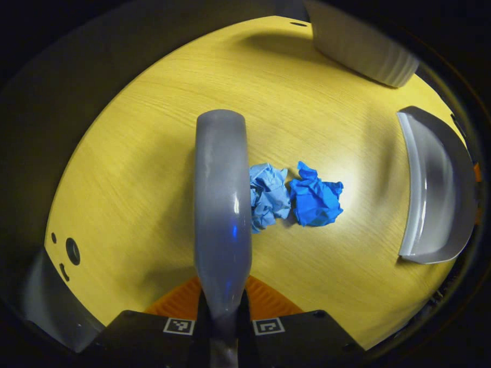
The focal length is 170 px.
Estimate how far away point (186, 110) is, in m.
0.17
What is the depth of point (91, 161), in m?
0.19
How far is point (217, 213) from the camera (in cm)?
10.3
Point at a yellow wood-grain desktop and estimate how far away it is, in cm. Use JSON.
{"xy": [137, 162], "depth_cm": 17.4}
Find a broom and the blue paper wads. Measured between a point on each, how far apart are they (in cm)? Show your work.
Broom: at (222, 200), depth ≈ 10.5 cm
Blue paper wads: at (296, 193), depth ≈ 12.4 cm
Gap across the image ≈ 5.6 cm
Depth gap = 12.4 - 10.5 = 1.9 cm
Distance = √(gap across the image² + depth gap²) = √(5.6² + 1.9²) = 5.9 cm
